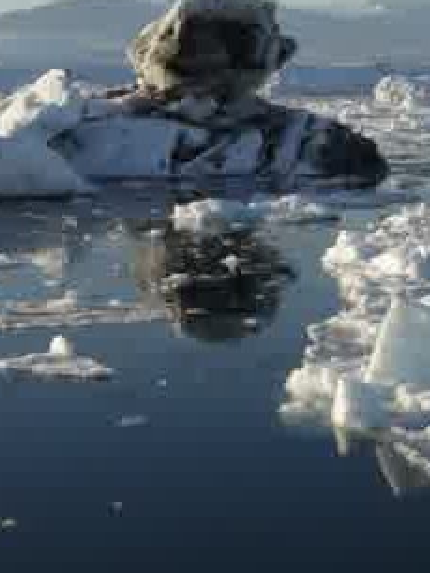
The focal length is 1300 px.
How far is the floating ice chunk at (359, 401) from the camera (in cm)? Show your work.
Edge pixels: (330, 410), (388, 410)
True size ≈ 27.2 cm
Size in the image = 388 − 330 = 58 px
Depth = focal length × true size / size in the image = 1300 × 27.2 / 58 = 609.7 cm
